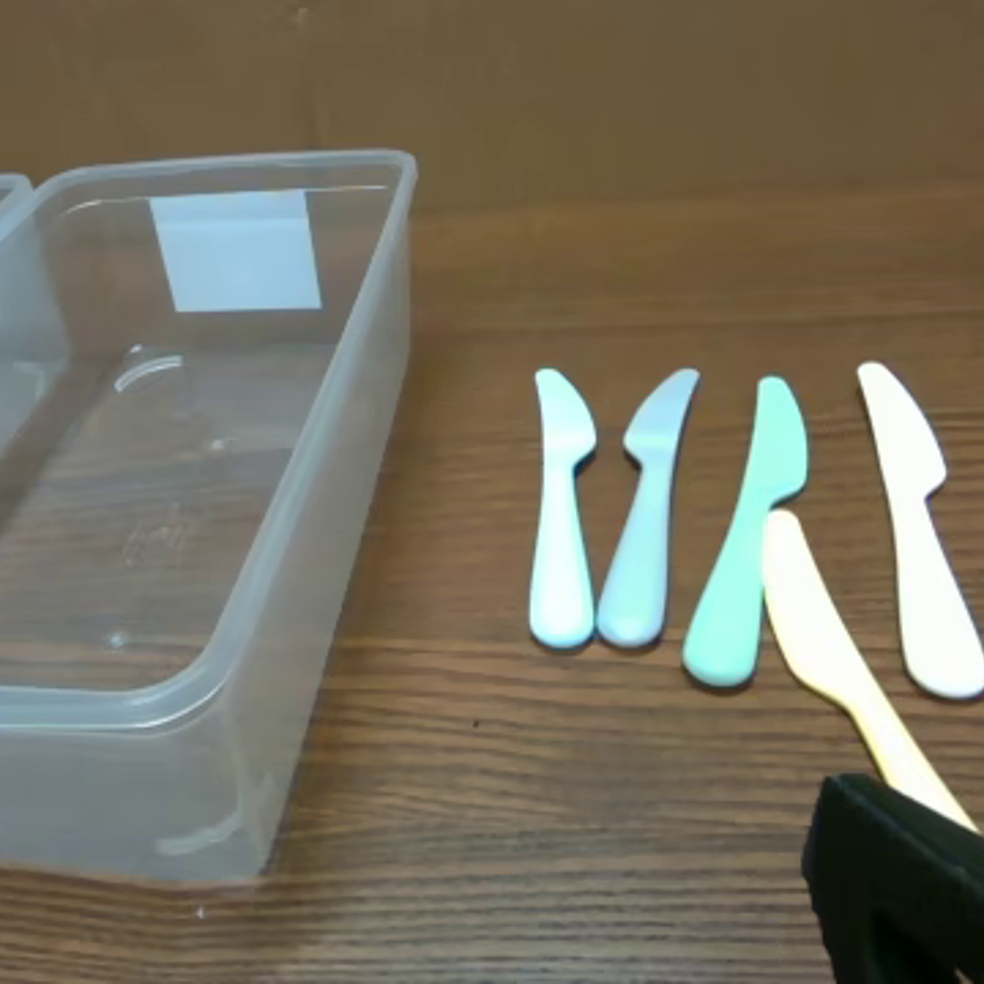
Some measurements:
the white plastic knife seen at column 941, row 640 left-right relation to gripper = right
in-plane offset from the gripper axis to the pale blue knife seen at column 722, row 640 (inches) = right by 4.4 / down by 3.7
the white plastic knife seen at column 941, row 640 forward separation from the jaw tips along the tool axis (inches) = 6.5
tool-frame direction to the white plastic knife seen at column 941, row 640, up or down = down
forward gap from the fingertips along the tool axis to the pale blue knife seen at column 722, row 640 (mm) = 173
